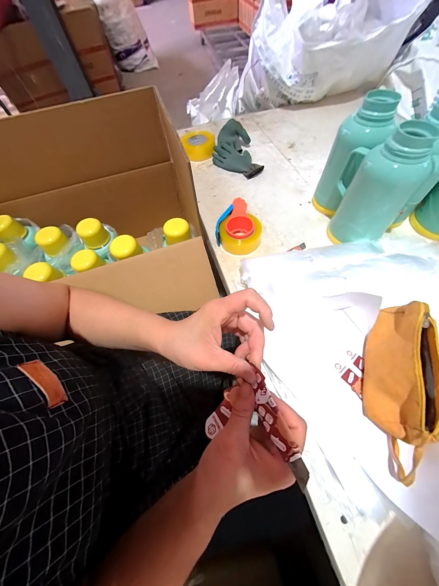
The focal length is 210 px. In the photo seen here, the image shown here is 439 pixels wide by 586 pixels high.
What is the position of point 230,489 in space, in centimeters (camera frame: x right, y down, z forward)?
(1.0, 18.0, 19.4)

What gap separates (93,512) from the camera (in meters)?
0.21

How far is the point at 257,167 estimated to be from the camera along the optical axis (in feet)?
2.57

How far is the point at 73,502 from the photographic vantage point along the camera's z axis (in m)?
0.20

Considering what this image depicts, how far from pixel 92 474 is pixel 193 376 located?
1.055 ft

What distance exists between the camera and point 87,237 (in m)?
0.69

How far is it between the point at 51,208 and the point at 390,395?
1162 mm

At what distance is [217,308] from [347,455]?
345mm

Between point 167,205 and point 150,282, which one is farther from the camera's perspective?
point 167,205

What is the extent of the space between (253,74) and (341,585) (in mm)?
1650

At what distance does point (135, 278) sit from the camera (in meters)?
0.59

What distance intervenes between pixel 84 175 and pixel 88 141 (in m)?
0.12

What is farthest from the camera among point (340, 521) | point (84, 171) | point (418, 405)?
point (84, 171)

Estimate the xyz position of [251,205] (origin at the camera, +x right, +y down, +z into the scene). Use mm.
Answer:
(105, -290, 698)

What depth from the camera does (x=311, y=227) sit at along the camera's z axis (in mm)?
640

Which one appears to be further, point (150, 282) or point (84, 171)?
point (84, 171)

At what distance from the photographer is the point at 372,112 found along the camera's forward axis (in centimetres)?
46.5

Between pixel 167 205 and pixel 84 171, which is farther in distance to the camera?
pixel 167 205

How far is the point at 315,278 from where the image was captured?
472 millimetres

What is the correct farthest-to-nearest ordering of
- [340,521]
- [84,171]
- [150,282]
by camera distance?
[84,171] > [150,282] > [340,521]

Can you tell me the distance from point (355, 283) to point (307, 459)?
0.34 m

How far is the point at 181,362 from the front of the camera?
0.805 ft

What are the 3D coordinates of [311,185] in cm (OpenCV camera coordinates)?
(31.8, -36.9, 72.8)
